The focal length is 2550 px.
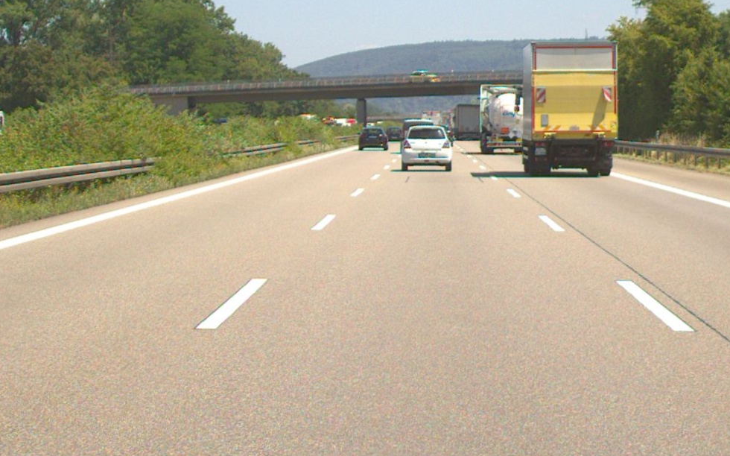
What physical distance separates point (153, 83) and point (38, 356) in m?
47.8

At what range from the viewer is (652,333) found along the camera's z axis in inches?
726

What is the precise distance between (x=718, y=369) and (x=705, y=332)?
9.43 feet

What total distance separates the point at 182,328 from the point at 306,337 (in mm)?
1273

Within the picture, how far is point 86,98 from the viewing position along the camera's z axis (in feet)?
201

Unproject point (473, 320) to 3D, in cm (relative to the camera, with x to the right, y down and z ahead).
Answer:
(84, 71, 1983)

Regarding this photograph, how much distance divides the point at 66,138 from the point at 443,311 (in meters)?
31.0

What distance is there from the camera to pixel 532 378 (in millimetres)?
15500

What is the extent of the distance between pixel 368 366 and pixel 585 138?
192ft

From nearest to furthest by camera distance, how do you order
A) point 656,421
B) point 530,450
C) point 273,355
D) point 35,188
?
point 530,450, point 656,421, point 273,355, point 35,188

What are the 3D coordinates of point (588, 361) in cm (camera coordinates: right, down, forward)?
(142, 85, 1630)

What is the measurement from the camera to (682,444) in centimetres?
1218

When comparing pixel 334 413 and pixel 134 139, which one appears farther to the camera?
pixel 134 139

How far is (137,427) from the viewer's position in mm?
12864

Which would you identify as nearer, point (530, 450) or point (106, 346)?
point (530, 450)

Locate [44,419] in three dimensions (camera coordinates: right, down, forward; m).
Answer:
(-1.64, 0.97, 13.20)

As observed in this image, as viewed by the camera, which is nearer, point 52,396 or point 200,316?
point 52,396

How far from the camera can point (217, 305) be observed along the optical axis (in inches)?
821

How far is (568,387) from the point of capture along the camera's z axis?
1471 centimetres

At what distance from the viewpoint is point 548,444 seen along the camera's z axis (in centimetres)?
1219

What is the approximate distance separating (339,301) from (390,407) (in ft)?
26.6

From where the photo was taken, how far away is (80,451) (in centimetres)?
1190

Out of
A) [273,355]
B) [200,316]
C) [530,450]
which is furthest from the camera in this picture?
[200,316]
